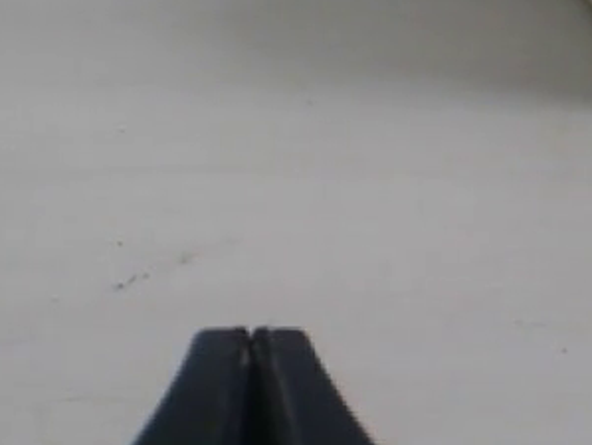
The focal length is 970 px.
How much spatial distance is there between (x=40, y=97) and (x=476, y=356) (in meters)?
0.241

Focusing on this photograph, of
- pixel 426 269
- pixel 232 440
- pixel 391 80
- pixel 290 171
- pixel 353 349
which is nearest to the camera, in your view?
pixel 232 440

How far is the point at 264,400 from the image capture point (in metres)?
0.099

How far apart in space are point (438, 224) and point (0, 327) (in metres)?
0.179

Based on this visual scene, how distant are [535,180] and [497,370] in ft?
0.380

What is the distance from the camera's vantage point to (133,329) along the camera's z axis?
35.3 centimetres

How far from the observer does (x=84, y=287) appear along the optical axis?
1.206 feet

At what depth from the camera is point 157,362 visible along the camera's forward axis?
34.2cm

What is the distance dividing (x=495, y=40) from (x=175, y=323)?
270 millimetres

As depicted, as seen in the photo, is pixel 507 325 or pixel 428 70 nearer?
pixel 507 325

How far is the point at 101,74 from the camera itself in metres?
0.483

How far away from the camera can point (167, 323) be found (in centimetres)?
35.7

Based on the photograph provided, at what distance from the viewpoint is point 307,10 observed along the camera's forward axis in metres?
0.546

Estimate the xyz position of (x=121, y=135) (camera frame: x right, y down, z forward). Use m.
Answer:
(-0.080, -0.040, 0.442)

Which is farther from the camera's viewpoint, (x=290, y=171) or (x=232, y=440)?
(x=290, y=171)

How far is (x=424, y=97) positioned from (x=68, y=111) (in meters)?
0.174

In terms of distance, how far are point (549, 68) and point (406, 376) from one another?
0.233 m

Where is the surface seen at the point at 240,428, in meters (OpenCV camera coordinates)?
(-0.005, 0.019, 0.094)

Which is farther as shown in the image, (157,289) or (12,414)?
(157,289)

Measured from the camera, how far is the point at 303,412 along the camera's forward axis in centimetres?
9.6

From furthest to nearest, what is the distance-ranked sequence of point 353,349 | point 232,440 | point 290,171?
point 290,171 > point 353,349 > point 232,440

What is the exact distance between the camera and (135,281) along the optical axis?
1.218ft

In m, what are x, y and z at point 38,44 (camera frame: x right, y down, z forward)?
(-0.135, -0.093, 0.501)
